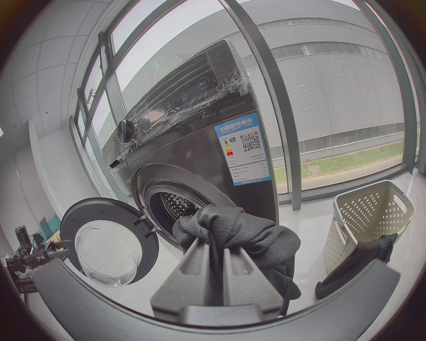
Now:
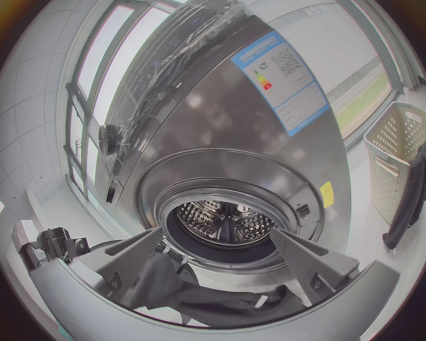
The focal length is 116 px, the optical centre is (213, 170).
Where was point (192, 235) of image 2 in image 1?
[166, 213]
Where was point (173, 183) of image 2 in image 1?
[162, 178]
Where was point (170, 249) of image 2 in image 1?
[146, 217]
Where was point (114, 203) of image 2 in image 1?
[115, 170]
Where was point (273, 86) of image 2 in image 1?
[233, 154]
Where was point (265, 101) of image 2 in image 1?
[225, 161]
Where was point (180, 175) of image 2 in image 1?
[167, 176]
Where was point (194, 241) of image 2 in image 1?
[166, 218]
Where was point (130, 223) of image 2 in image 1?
[122, 189]
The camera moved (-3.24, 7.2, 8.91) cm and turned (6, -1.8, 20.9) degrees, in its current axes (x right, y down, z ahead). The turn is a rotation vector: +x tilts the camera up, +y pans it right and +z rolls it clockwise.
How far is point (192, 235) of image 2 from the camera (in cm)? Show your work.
Match in image 1: (166, 213)
Lens distortion: too large to triangulate
Estimated depth ≈ 37.6 cm
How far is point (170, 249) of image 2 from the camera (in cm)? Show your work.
Match in image 1: (146, 217)
Lens distortion: too large to triangulate
Estimated depth ≈ 33.2 cm
